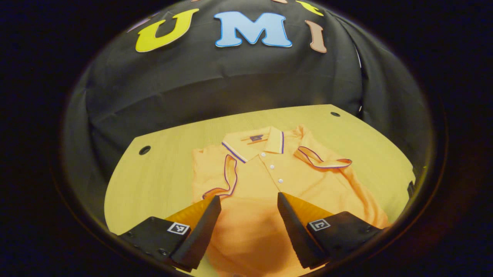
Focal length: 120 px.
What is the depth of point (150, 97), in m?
0.418
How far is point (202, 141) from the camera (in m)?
0.389
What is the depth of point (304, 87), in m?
0.543
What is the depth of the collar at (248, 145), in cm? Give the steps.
Real span ≈ 16.0 cm
Opposite edges: (228, 149), (283, 140)
Span in pixels = √((283 − 228)² + (149 − 140)²) = 56 px
Depth = focal length × real span / span in pixels = 120 × 16.0 / 56 = 34.3 cm
